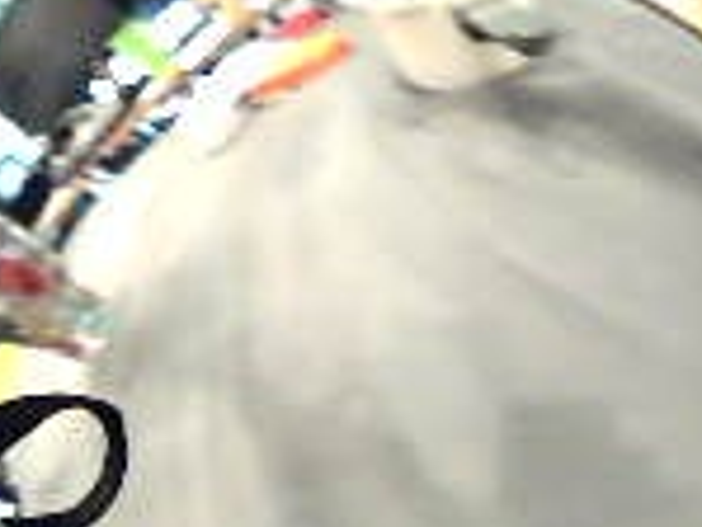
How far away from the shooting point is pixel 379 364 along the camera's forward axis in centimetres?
17.3

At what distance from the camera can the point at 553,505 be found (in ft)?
0.335

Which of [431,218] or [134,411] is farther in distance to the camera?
[134,411]

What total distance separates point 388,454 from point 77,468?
34.9cm

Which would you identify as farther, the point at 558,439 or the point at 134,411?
the point at 134,411

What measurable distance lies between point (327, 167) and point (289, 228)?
58mm

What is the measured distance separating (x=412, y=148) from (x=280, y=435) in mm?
199

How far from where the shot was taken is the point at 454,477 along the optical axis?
5.03 inches

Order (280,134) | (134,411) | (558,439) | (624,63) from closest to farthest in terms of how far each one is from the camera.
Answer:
1. (558,439)
2. (624,63)
3. (134,411)
4. (280,134)

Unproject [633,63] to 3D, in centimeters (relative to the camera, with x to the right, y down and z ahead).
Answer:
(18.4, -14.4, 18.7)

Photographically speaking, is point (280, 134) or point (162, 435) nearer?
point (162, 435)

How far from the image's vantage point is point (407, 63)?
0.250 meters

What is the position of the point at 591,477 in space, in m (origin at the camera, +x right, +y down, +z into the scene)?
(0.089, 0.078, 0.102)

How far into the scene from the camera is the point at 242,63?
0.475m

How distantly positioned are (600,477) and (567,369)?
1.79 inches

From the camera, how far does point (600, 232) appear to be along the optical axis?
14.9 cm

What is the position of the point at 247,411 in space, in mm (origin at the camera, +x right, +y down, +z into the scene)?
(-62, 86, 200)

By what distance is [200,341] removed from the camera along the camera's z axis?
0.837ft

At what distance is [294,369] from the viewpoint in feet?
0.650

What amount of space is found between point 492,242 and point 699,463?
5.39 inches

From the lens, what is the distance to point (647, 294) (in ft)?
0.409

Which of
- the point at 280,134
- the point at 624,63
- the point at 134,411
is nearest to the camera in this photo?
the point at 624,63

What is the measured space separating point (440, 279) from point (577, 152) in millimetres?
106
